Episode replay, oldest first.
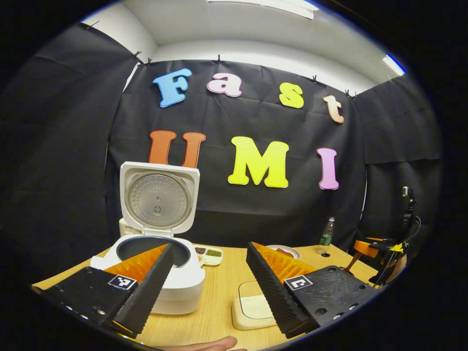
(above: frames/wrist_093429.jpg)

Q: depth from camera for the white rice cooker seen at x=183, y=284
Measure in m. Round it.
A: 0.20 m
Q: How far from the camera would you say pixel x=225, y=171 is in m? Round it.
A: 0.85 m
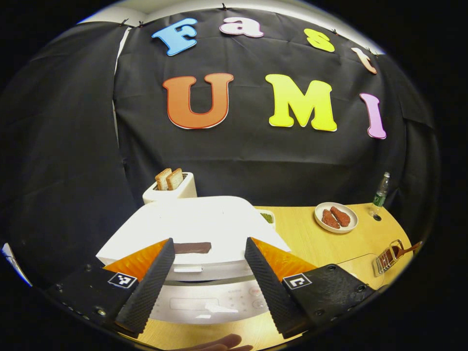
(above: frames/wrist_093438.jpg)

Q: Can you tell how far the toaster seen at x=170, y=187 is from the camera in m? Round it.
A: 0.47 m
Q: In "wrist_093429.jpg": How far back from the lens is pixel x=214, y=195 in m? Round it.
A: 0.83 m
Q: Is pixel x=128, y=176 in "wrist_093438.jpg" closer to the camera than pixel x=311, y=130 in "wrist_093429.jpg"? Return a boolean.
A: True
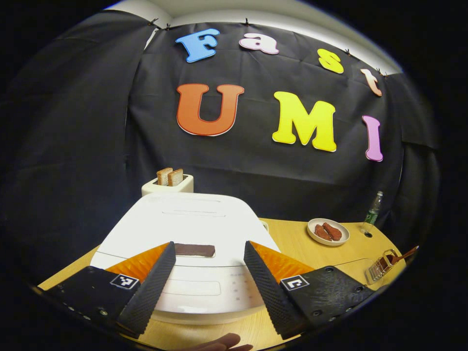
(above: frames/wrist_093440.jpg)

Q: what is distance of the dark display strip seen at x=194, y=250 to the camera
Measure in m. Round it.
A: 0.17 m
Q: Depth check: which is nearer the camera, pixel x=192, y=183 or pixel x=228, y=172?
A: Pixel x=192, y=183
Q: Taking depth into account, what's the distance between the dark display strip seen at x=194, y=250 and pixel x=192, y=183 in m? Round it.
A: 0.43 m
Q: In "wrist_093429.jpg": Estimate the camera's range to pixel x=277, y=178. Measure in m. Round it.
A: 0.89 m
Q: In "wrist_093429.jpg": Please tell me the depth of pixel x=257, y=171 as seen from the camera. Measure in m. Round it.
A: 0.88 m
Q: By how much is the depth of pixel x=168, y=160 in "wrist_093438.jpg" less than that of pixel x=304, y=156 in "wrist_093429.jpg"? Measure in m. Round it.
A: 0.23 m
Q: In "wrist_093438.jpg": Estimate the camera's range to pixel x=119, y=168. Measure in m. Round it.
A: 0.64 m
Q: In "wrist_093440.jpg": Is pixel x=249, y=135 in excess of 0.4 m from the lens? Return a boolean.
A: True
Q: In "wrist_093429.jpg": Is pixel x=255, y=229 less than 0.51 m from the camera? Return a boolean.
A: False
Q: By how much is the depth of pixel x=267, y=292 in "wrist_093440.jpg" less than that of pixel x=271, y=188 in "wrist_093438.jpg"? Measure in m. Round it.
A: 0.65 m
